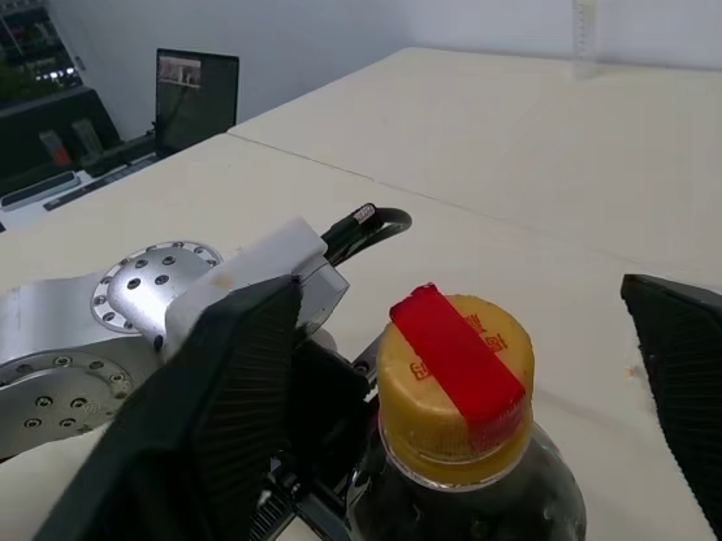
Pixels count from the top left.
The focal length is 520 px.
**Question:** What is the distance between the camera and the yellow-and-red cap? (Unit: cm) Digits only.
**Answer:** 8.7

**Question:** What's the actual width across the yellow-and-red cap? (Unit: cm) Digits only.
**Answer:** 2.6

